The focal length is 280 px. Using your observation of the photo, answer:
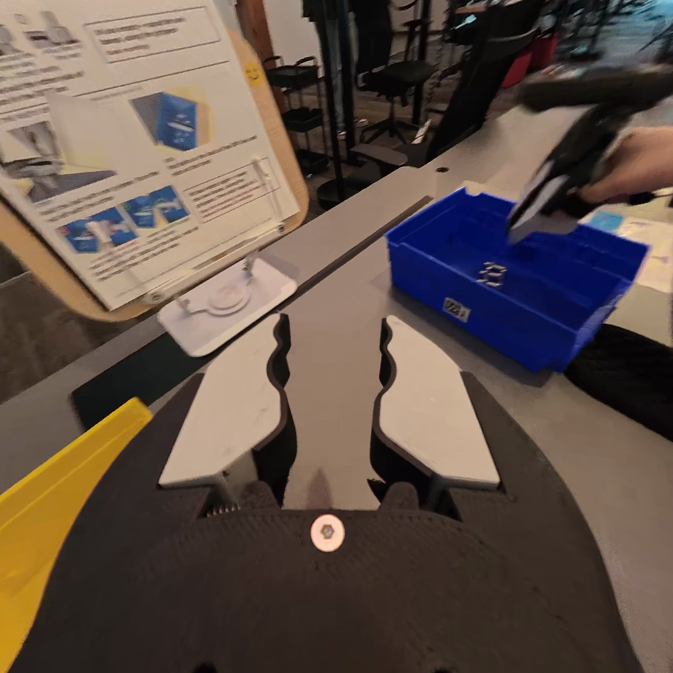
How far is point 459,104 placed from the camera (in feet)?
3.089

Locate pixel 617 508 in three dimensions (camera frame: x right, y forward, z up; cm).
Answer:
(28.3, 28.5, -17.4)

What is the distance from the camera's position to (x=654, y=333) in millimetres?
406

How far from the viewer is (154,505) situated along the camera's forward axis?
58 mm

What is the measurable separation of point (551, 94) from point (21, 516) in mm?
647

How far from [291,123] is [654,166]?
250.0 cm

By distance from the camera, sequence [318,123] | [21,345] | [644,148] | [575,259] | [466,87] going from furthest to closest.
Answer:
[318,123], [21,345], [466,87], [575,259], [644,148]

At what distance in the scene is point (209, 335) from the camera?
18.78 inches

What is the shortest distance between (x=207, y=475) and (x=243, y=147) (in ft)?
1.383

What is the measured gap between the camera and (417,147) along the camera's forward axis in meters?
1.455

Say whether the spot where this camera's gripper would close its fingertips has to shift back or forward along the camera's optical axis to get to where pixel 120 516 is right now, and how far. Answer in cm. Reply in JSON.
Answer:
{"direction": "back", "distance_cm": 8.8}

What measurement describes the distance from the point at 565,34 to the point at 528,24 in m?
5.419

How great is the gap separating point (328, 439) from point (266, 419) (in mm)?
300

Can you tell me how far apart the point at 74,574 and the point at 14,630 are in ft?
1.298

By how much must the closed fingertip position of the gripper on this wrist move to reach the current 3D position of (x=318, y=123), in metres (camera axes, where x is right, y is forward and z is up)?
(-0.143, 2.059, 1.650)

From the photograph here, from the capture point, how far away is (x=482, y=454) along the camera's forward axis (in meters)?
0.067

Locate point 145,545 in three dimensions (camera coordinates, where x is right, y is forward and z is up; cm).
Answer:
(-3.5, 5.2, -3.8)

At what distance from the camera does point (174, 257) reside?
349 millimetres

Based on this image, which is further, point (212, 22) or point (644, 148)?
point (212, 22)

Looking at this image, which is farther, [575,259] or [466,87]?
[466,87]

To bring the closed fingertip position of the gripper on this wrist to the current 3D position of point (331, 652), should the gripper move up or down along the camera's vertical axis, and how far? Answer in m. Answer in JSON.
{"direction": "down", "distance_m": 0.052}

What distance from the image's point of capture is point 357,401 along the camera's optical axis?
384mm

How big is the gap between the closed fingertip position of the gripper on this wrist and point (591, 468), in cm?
35.9

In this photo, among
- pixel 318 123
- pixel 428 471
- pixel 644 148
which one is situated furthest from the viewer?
pixel 318 123

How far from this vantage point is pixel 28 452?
380 millimetres

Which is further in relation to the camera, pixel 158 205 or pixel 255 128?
pixel 255 128

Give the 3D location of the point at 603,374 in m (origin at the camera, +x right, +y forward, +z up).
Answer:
(0.335, 0.354, -0.047)
